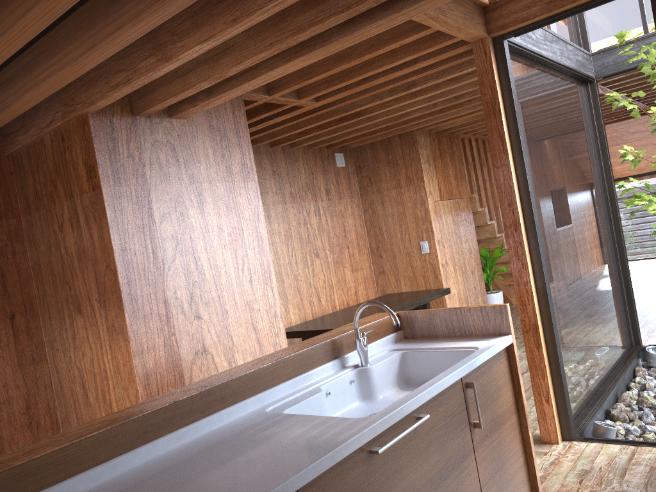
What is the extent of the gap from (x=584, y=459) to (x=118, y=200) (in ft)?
8.68

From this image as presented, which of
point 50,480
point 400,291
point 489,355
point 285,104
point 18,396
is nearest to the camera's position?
point 50,480

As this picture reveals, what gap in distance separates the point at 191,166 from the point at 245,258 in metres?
0.59

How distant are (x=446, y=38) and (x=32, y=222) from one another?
7.95ft

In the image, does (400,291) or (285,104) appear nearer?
(285,104)

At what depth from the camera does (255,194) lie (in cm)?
331

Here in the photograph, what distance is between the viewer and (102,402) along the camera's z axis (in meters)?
2.79

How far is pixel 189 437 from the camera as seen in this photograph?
176cm

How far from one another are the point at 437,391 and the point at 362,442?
0.44 metres

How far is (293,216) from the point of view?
17.7ft

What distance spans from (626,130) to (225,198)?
8274mm

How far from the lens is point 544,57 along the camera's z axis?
3709 mm

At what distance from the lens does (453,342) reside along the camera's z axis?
98.3 inches

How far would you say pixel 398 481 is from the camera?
1708 mm

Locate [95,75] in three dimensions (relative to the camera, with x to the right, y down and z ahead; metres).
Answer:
(-1.04, -0.74, 2.43)

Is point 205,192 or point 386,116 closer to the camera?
point 205,192

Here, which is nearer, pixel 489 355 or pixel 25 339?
pixel 489 355

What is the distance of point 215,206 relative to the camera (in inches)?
121

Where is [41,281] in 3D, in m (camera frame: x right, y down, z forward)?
(-1.57, 0.17, 3.02)

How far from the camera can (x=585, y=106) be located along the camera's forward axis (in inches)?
183

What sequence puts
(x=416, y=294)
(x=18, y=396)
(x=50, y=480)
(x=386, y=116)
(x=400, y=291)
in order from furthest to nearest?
(x=400, y=291)
(x=416, y=294)
(x=386, y=116)
(x=18, y=396)
(x=50, y=480)

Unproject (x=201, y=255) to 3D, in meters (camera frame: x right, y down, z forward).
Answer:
(-0.70, 0.03, 2.94)

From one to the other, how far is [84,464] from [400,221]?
478 centimetres
